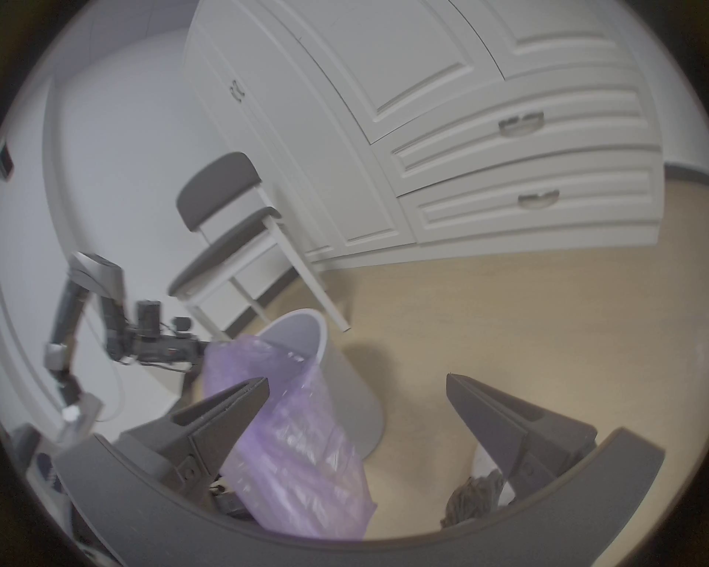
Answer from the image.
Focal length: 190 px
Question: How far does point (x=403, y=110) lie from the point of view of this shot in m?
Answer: Point (x=403, y=110) sits about 0.380 meters away.

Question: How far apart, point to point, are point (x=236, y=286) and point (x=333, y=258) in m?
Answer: ~0.520 meters

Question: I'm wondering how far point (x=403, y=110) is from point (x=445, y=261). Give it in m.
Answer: I get 0.486 meters.

